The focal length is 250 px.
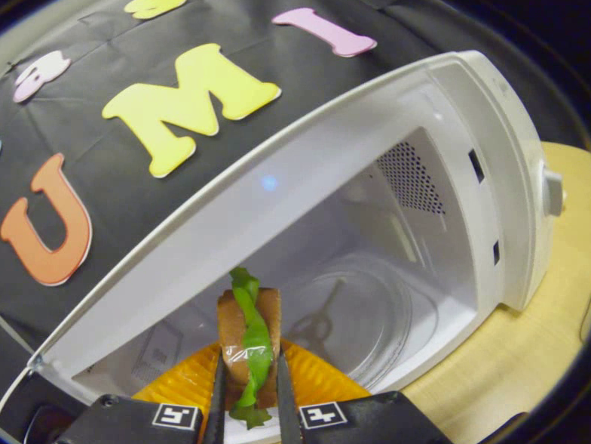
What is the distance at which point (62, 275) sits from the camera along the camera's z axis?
1.164 feet

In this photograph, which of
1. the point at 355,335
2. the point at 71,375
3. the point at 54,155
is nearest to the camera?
the point at 71,375

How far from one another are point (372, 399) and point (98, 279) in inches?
23.37

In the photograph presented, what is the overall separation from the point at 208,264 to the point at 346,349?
0.193 meters

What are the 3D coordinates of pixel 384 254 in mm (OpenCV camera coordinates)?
(118, 45, 298)

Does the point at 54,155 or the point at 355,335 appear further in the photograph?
the point at 54,155

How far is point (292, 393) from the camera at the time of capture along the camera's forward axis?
2.78 inches

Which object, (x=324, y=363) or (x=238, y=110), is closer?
(x=324, y=363)

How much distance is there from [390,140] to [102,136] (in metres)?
0.578

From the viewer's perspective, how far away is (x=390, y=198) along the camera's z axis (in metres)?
0.201

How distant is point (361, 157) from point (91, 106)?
64.7cm

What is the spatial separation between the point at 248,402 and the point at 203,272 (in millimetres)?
78

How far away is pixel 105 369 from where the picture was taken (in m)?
0.102

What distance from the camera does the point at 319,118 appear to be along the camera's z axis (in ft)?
0.276

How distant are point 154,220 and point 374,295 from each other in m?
0.435

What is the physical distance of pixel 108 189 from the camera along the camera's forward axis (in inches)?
15.68

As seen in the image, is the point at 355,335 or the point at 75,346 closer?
the point at 75,346

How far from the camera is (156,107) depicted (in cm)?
41.2

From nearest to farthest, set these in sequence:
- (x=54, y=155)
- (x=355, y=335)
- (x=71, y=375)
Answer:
(x=71, y=375), (x=355, y=335), (x=54, y=155)

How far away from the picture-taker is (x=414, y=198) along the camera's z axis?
16.5 cm

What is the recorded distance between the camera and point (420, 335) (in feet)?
0.575

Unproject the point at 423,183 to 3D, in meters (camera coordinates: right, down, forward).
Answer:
(0.087, -0.031, 0.142)

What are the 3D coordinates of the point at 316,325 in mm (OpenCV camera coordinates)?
(30, 134, 257)
